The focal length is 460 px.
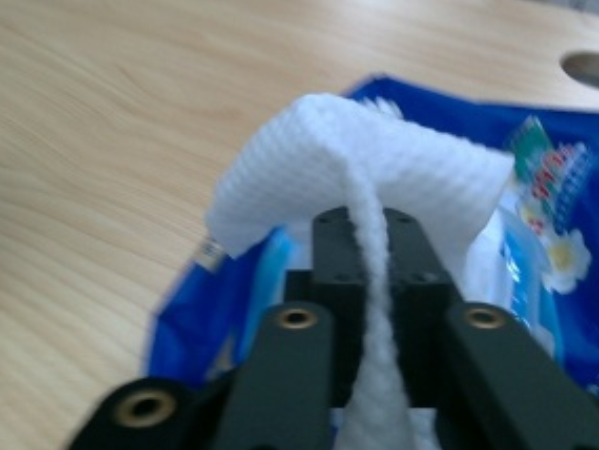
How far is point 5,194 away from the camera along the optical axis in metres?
0.225

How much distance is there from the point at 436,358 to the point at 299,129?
0.057m

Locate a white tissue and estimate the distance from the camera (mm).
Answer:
(354, 177), 99 mm

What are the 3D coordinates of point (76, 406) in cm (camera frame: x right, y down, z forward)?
(-7.5, 6.1, 15.8)

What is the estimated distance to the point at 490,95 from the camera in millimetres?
271

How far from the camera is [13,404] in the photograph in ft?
0.523

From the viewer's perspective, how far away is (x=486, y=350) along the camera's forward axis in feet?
0.201

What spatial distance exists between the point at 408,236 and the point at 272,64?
0.774ft

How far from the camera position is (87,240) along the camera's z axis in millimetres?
205

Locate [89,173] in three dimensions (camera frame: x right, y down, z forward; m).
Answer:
(-0.104, -0.026, 0.233)

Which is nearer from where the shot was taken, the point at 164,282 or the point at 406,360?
the point at 406,360

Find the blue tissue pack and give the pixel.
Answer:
[574, 251]

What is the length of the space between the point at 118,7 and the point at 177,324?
1.026 feet

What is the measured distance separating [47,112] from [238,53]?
121 mm

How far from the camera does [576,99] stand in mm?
267

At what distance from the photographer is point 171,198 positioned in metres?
0.220

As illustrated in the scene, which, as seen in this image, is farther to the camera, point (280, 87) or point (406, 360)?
point (280, 87)

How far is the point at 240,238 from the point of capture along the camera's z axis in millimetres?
136

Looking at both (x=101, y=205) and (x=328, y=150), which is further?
(x=101, y=205)
